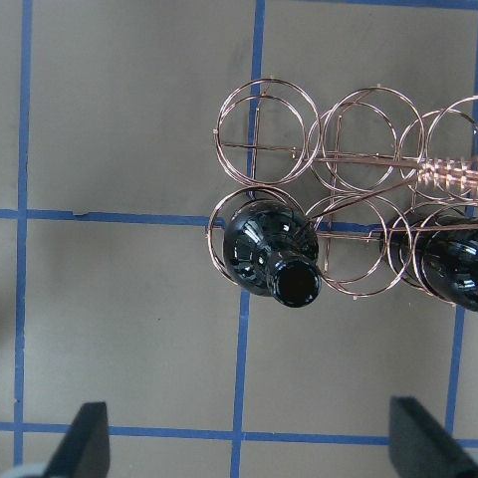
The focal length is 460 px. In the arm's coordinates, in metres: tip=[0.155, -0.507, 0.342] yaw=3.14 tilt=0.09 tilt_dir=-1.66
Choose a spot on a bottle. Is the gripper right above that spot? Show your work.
Bottle: at (281, 258)
Going straight down, the gripper lands at: (221, 286)
Error right in the image ≈ 0.030 m
Error up in the image ≈ 0.044 m
Image right, in the arm's axes = (cos(yaw), sin(yaw)) = (cos(3.14), sin(3.14)) = (-1.000, 0.002)
Image up, in the arm's axes = (-sin(yaw), cos(yaw)) = (-0.002, -1.000)
Move = error right * image right + error up * image up = 0.030 * (-1.000, 0.002) + 0.044 * (-0.002, -1.000) = (-0.030, -0.044) m
Target = tip + move = (0.155, -0.507) + (-0.030, -0.044) = (0.125, -0.551) m
Length of the move = sqrt((-0.030)^2 + (-0.044)^2) = 0.053 m
Lined up (within 0.02 m)? 0.053 >= 0.02, so no
